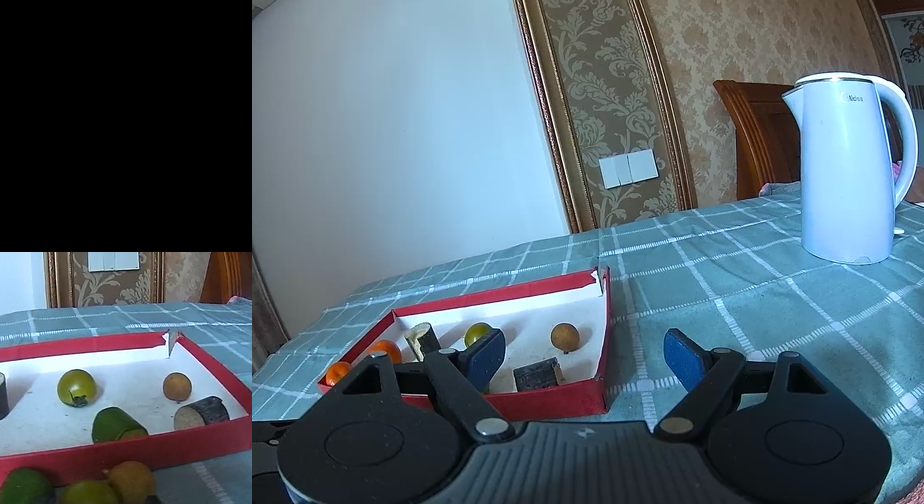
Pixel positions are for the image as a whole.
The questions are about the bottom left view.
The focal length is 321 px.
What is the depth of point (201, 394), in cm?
30.1
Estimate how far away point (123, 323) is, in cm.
51.9
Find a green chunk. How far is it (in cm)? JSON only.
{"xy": [117, 427], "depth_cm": 20.7}
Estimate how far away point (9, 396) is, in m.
0.299
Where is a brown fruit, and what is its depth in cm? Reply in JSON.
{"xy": [132, 489], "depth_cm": 17.3}
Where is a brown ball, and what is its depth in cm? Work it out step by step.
Location: (177, 386)
Endpoints: (163, 382), (191, 391)
Apparent size = sqrt((191 - 163)**2 + (391 - 382)**2) = 29 px
Actual size ~ 2.7 cm
Depth = focal length * actual size / apparent size = 321 * 2.7 / 29 = 29.9 cm
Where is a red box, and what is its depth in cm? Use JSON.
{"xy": [71, 462], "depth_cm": 18.6}
